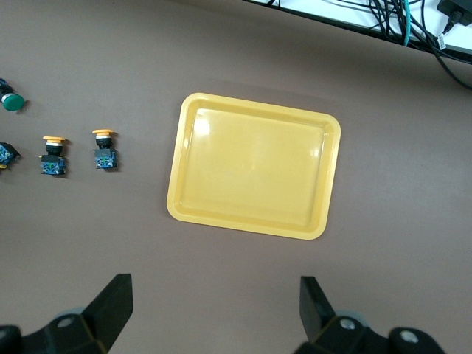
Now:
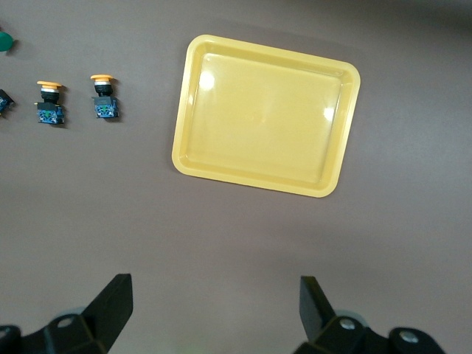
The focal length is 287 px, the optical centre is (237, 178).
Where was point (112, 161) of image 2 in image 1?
[109, 209]
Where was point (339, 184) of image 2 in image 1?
[328, 226]
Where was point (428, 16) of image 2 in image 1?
[396, 74]
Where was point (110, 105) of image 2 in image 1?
[110, 157]
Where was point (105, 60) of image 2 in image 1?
[107, 116]
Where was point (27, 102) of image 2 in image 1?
[32, 155]
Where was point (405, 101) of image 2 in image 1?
[384, 147]
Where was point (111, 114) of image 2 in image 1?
[110, 165]
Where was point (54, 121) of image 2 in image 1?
[57, 172]
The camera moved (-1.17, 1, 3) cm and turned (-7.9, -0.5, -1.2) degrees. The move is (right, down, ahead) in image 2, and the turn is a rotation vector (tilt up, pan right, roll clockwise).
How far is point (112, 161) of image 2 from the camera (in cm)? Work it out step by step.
Same point in image 1: (109, 209)
Lens distortion: small
Without the rotation = (109, 209) rotated by (7.9, 0.5, 1.2) degrees = (112, 167)
Shift in y = 167 - 161 = 6 px, too small to triangulate
Estimated depth ≈ 58.1 cm
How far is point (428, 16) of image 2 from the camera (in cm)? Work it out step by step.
Same point in image 1: (396, 74)
Lens distortion: small
Without the rotation = (396, 74) rotated by (7.9, 0.5, 1.2) degrees = (412, 30)
Shift in x = 412 - 428 = -16 px
Pixels from centre = 412 - 237 = 175 px
Depth = (focal length * move right - pixels from centre * move ahead) / shift = (287 * (-1.17) - 175 * 3) / (-16) = (-335.79 - 525) / (-16) = -860.79 / (-16) = 53.8 cm
